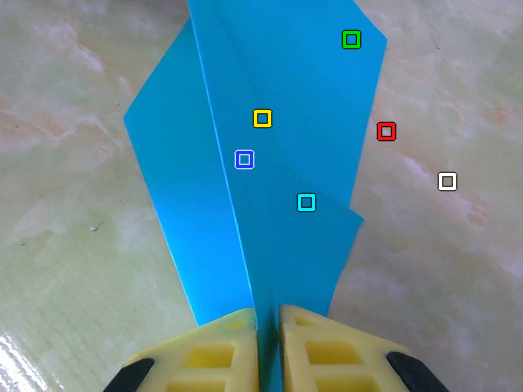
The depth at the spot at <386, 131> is 0.144 m.
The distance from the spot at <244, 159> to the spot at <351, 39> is 0.091 m.
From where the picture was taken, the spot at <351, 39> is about 0.160 m away.
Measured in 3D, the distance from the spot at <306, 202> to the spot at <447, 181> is 0.066 m.
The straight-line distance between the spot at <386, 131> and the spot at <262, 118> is 0.057 m.
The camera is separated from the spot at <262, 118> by 0.136 m.
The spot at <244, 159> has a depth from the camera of 0.125 m.
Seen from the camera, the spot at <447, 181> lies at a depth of 0.137 m.
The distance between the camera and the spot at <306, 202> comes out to 0.122 m.
